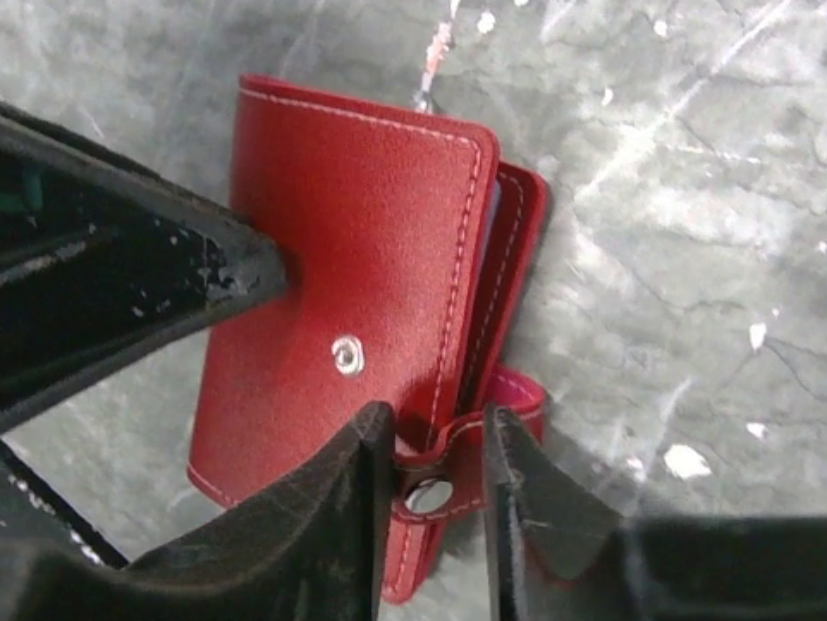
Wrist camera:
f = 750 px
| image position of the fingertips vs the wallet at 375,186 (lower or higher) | lower |
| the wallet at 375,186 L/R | left |
